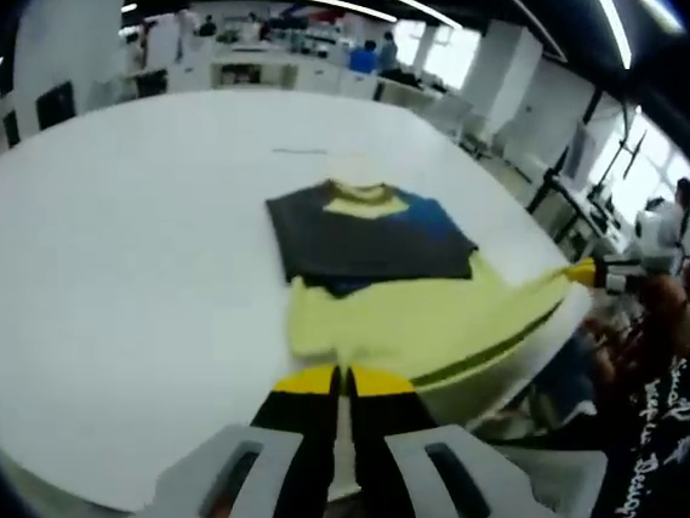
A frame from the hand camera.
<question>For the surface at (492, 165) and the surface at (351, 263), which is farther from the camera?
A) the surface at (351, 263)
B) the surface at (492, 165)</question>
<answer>B</answer>
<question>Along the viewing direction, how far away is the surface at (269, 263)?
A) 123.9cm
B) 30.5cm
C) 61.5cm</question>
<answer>B</answer>
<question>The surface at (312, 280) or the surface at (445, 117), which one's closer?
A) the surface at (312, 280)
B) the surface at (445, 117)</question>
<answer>A</answer>
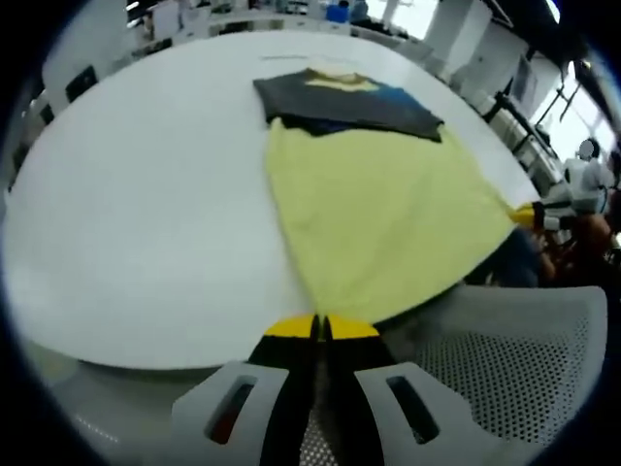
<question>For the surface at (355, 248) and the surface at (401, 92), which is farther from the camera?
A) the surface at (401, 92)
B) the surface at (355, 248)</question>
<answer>A</answer>
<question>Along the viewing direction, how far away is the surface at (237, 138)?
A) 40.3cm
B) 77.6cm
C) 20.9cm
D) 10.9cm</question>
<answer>C</answer>
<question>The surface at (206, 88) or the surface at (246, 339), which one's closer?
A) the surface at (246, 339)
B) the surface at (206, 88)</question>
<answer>A</answer>
